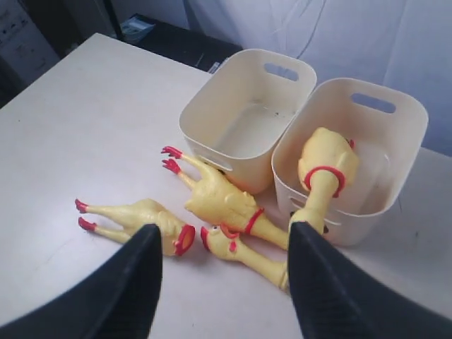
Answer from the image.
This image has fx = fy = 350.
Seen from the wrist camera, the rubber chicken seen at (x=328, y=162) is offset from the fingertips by 0.155 m right.
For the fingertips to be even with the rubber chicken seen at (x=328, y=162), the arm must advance 0.364 m.
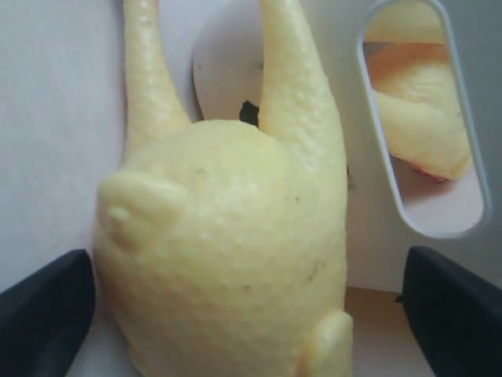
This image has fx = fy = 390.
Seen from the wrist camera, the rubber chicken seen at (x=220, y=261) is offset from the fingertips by 0.007 m left.
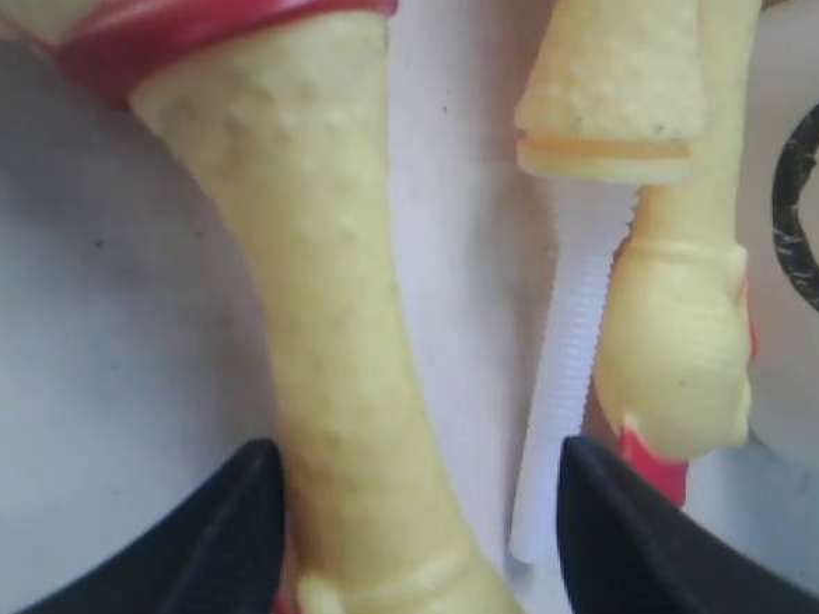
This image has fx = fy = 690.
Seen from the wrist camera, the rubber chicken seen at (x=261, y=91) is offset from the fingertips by 0.019 m left.
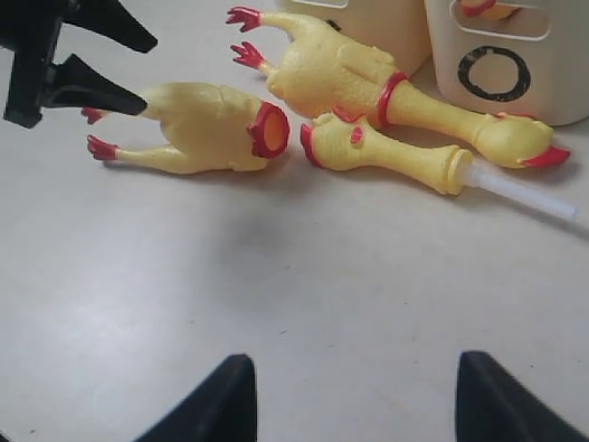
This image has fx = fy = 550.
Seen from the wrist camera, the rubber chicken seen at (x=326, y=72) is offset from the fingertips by 0.021 m left.
